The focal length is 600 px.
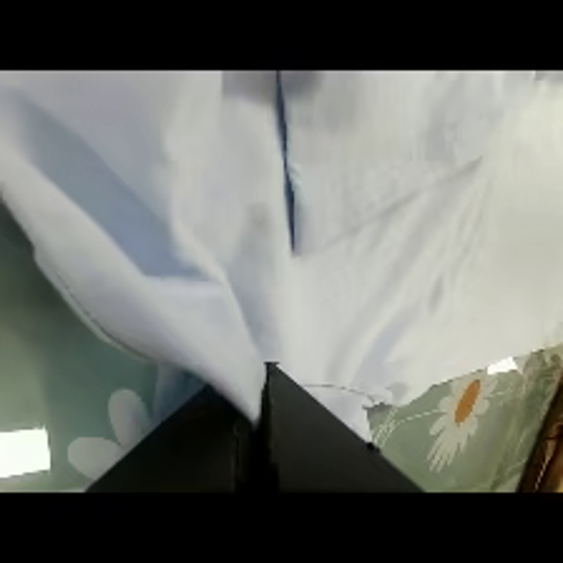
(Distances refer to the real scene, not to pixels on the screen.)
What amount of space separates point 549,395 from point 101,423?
619mm

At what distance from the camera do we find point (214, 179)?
0.648 feet

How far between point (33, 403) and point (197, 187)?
82mm

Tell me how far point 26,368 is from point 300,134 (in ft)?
0.41

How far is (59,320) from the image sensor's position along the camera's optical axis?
17.4 centimetres

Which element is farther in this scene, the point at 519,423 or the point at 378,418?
the point at 519,423

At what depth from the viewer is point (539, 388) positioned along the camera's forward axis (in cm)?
63.4

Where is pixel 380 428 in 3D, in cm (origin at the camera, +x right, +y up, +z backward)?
(7.2, -8.4, -36.9)

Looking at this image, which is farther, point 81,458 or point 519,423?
point 519,423

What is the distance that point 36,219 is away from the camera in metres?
0.16

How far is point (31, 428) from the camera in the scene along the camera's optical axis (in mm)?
180

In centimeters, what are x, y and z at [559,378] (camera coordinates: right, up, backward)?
(33.6, -9.9, -68.4)

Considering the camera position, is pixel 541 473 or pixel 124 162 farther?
pixel 541 473

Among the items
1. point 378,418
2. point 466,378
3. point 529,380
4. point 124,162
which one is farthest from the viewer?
point 529,380

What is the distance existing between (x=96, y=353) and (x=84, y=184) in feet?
0.18

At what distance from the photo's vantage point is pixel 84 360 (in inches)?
7.31

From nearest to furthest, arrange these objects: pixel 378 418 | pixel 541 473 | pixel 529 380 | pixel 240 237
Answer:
pixel 240 237 → pixel 378 418 → pixel 529 380 → pixel 541 473

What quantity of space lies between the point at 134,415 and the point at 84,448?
0.02 metres

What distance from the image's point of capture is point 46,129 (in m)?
0.15

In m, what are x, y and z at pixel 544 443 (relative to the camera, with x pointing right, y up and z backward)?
(0.345, -0.187, -0.739)

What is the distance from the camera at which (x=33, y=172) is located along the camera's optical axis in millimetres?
153

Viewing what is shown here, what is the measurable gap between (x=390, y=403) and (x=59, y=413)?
21.1 centimetres

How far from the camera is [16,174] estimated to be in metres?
0.15
